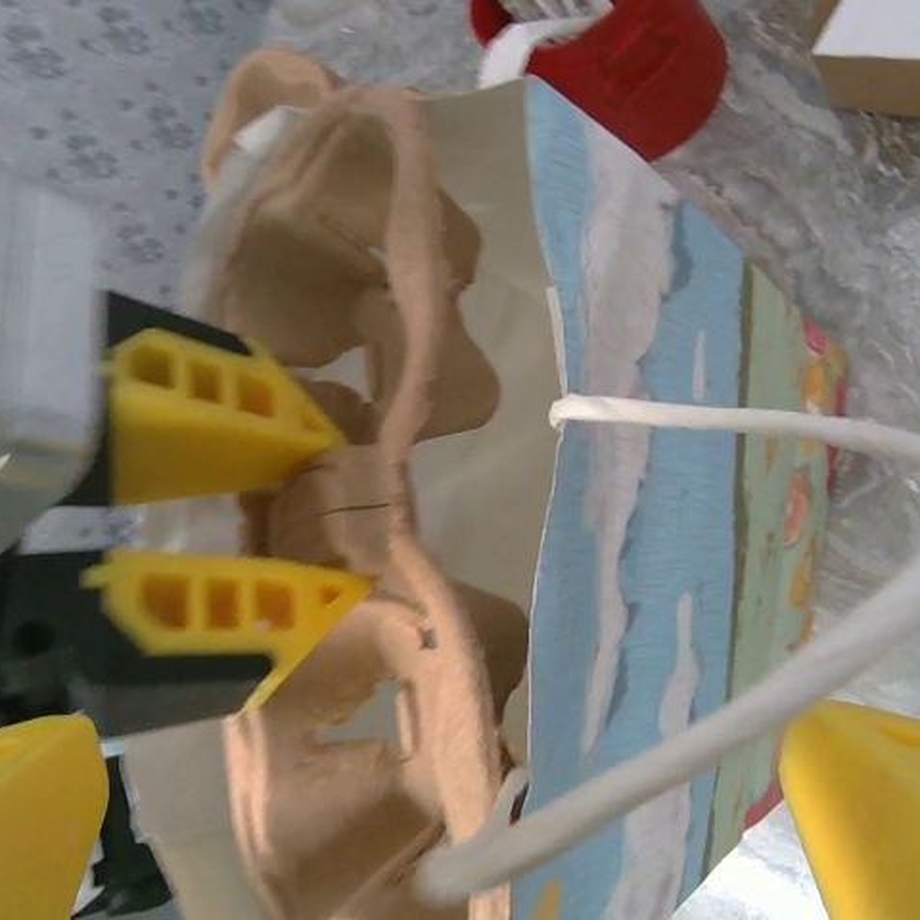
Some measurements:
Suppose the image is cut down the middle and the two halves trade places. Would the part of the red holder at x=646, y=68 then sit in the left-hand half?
yes
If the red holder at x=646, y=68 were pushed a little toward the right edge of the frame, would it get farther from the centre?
yes
